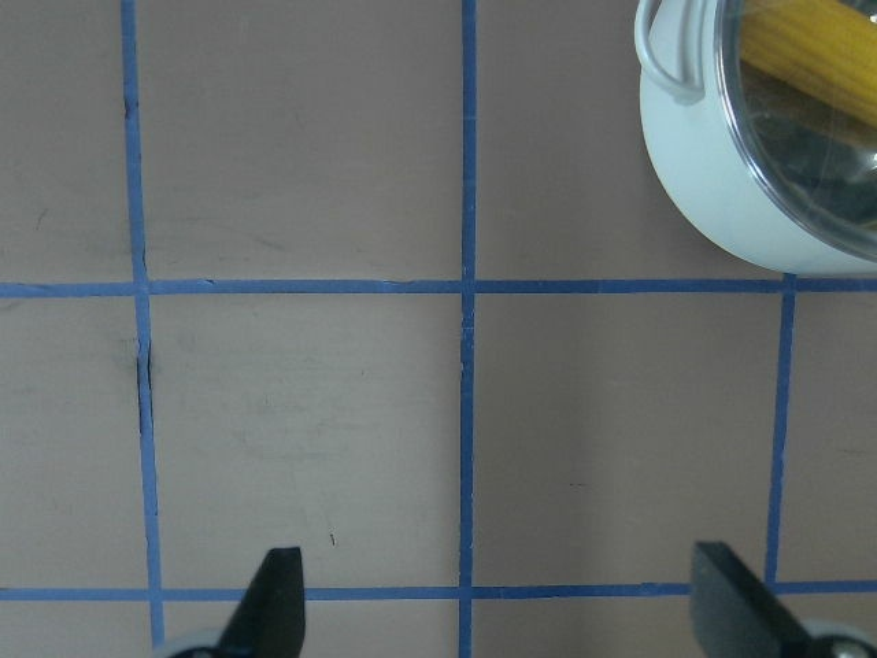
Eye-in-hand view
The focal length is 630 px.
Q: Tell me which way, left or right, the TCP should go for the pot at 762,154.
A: right
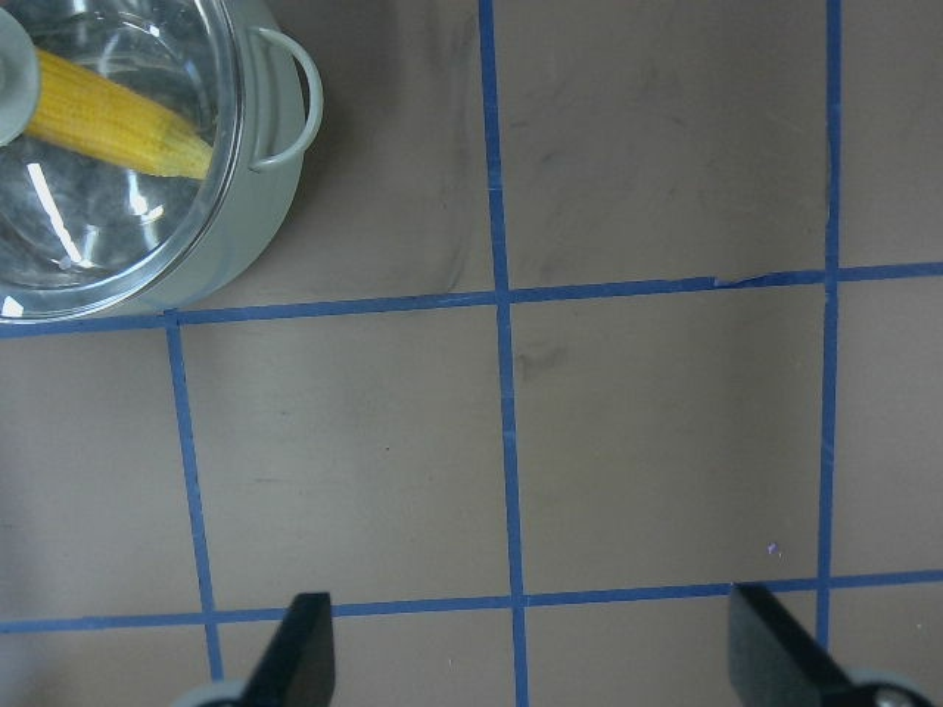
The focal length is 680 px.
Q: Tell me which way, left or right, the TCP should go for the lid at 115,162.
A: left
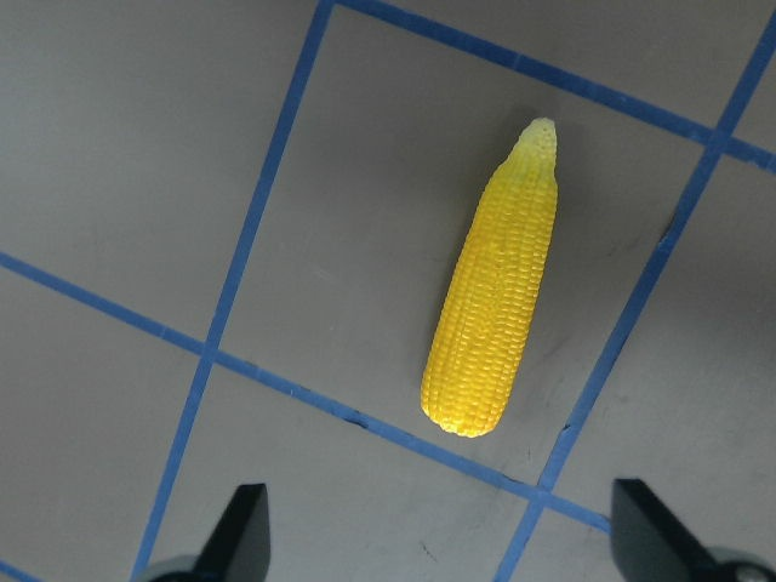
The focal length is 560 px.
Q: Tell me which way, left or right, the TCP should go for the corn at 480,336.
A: right
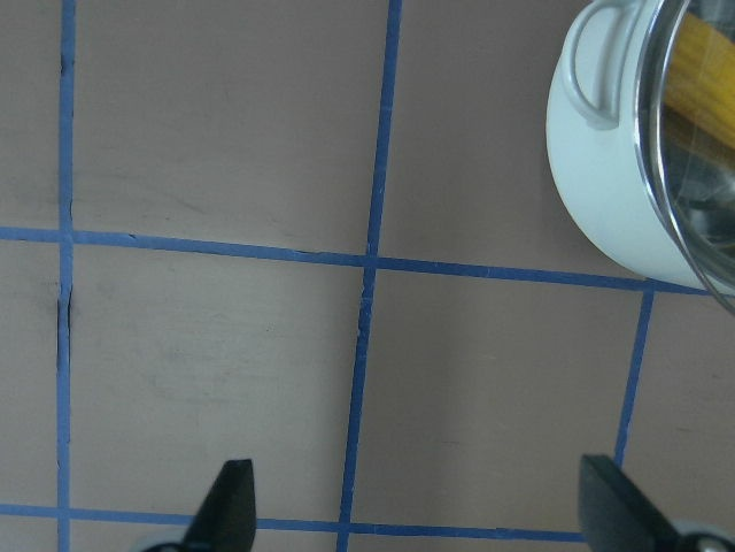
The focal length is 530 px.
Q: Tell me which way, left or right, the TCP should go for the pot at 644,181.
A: right
